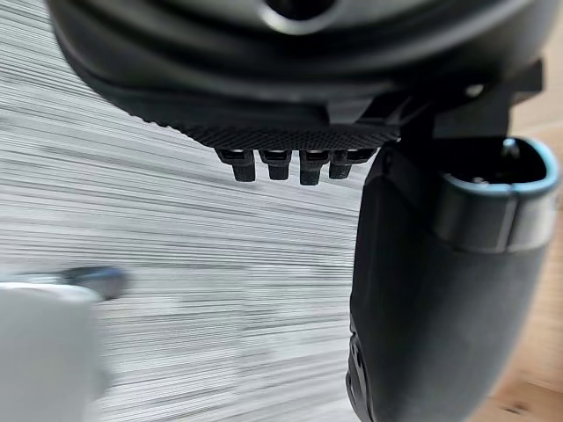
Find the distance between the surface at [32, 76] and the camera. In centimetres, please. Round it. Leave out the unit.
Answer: 46
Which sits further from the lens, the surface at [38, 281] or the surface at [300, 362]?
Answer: surface at [300, 362]
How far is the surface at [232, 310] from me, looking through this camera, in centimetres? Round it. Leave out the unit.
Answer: 64
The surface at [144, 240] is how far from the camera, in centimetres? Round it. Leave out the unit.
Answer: 54
